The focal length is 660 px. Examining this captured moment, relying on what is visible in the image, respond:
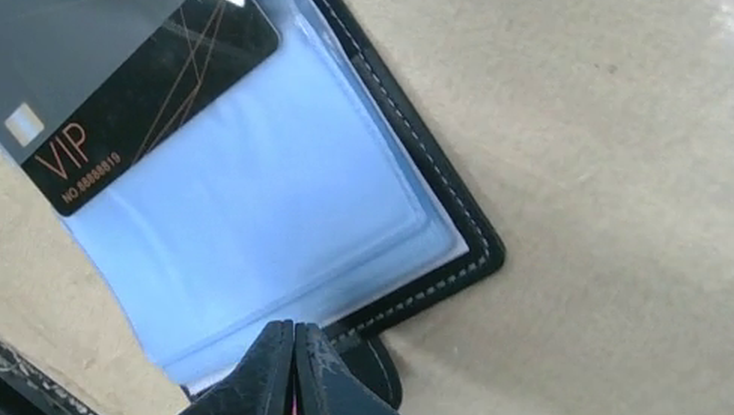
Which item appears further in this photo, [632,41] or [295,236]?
[295,236]

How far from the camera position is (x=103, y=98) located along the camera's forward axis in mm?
156

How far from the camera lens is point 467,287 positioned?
153 millimetres

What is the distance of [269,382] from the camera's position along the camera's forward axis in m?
0.099

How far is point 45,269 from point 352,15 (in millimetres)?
131

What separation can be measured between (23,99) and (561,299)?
0.142 m

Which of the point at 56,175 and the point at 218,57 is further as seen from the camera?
the point at 56,175

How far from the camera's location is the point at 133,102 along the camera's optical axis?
155mm

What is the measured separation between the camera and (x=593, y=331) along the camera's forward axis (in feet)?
0.494

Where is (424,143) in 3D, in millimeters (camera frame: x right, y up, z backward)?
(12, 14, -148)

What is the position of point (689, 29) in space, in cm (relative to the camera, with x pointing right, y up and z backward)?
(6.0, 3.3, -12.9)

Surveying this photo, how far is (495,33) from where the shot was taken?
14.0 centimetres

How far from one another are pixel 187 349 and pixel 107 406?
0.182 ft

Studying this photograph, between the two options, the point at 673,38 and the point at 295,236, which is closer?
the point at 673,38

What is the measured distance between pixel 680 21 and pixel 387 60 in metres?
0.058

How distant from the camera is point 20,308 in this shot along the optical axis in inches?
8.33

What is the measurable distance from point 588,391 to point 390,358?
4.7 centimetres

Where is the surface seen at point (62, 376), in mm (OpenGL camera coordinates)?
(-105, -58, -214)

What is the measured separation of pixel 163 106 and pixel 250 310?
5.7 cm

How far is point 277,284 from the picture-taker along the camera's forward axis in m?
0.164

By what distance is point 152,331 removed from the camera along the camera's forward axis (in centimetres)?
18.0
